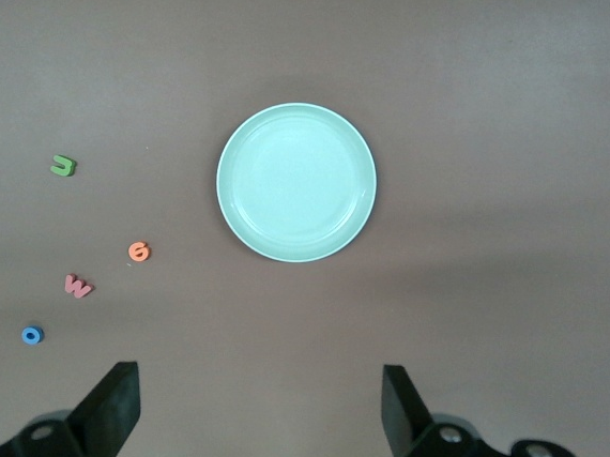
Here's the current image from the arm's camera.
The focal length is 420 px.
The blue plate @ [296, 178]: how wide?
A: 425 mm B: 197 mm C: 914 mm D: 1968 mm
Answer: B
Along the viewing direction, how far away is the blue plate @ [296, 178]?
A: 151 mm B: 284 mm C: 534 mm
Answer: C
